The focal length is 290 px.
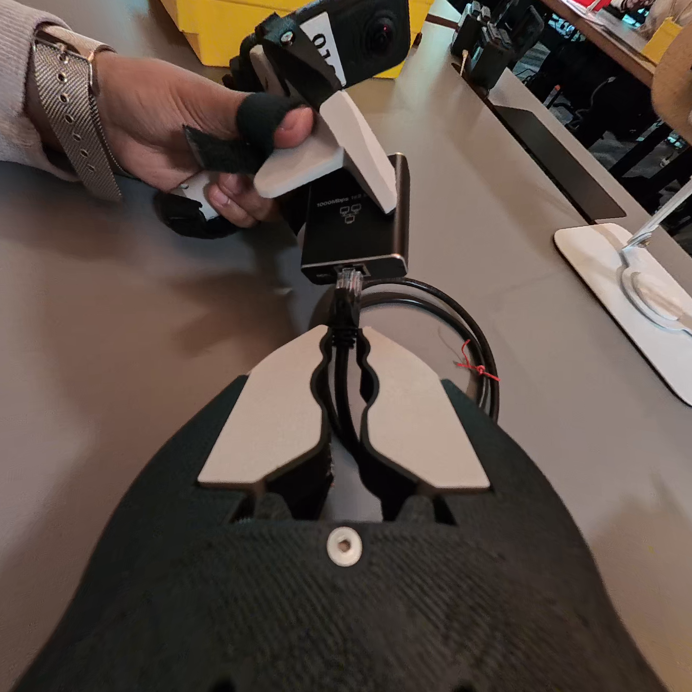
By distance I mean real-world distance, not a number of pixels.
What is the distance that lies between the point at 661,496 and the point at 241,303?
336mm

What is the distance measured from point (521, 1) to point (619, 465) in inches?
91.28

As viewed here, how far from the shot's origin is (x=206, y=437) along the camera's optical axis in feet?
0.24

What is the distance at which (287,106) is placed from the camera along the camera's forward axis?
135mm

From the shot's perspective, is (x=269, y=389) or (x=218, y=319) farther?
(x=218, y=319)

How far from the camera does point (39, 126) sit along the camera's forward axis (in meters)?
0.16

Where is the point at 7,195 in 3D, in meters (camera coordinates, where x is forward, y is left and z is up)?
(0.178, 0.208, 0.093)

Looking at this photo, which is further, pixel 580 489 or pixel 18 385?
pixel 580 489

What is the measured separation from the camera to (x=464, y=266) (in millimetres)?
273

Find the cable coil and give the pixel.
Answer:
(468, 337)

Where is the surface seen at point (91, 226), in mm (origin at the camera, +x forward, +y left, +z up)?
(185, 162, 76)

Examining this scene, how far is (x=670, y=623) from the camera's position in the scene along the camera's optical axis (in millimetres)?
176

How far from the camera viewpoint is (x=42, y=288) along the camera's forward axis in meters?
0.16

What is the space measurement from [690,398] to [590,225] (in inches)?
8.94

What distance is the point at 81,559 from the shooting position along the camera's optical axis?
0.12 meters

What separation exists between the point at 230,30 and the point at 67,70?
0.21 meters

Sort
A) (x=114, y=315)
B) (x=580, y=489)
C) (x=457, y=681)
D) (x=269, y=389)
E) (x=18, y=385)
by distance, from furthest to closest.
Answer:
1. (x=580, y=489)
2. (x=114, y=315)
3. (x=18, y=385)
4. (x=269, y=389)
5. (x=457, y=681)

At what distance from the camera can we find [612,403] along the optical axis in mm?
246
